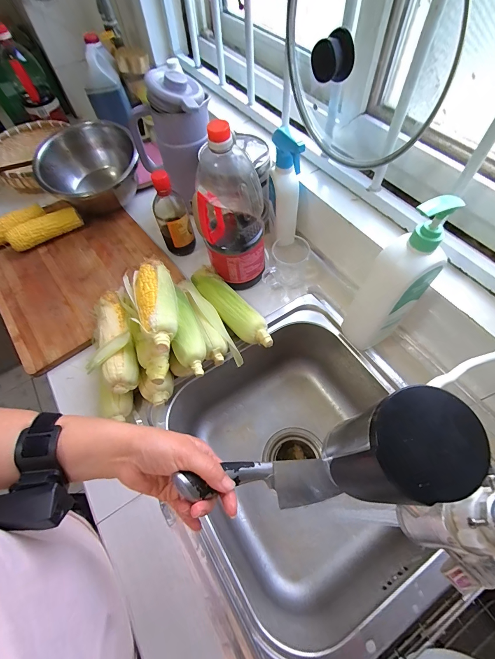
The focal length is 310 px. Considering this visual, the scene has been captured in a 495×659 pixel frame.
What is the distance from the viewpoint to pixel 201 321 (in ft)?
1.734

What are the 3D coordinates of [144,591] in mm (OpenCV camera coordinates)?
(-140, 356, 415)

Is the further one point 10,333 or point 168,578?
point 10,333

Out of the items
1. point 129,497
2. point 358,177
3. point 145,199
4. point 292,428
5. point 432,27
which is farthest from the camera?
point 145,199

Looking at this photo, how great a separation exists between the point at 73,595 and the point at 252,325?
39.1cm

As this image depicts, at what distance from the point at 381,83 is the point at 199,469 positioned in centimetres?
64.8

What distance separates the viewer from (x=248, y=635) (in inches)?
14.89

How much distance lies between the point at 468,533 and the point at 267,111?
2.757 feet

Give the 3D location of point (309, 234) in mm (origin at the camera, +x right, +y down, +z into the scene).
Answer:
(143, -220, 708)

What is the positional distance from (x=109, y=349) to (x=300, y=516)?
48.3 cm

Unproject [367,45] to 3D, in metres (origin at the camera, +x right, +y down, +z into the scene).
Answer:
(0.184, -0.436, 0.469)

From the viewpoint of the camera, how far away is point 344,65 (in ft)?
1.349

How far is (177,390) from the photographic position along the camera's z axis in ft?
1.814

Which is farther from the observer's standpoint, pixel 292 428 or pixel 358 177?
pixel 292 428

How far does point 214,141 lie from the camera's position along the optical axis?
0.415 meters

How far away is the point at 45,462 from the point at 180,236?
48.7 centimetres

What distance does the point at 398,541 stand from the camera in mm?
507

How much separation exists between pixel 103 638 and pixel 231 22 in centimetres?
114.5

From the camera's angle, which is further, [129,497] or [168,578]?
[129,497]

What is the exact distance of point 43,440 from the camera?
0.291 metres

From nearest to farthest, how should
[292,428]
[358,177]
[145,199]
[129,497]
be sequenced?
1. [129,497]
2. [358,177]
3. [292,428]
4. [145,199]

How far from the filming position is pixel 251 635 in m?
0.378

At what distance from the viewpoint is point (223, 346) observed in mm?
525
